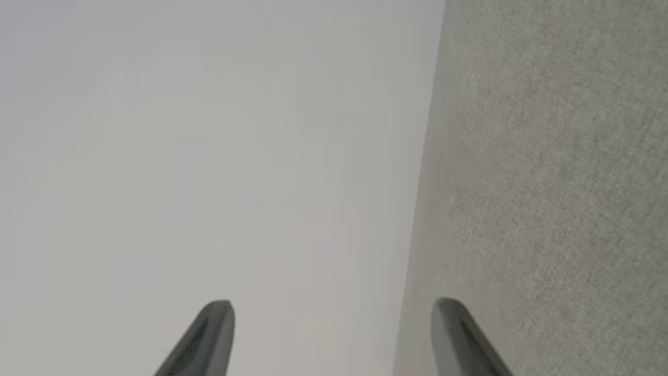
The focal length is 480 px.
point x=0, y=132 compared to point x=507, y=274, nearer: point x=507, y=274
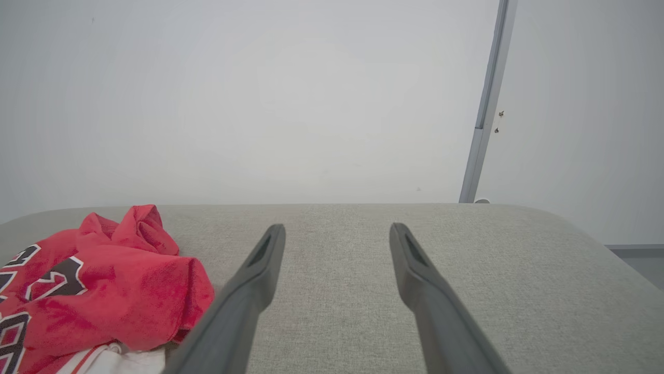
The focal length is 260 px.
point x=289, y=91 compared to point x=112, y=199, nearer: point x=289, y=91
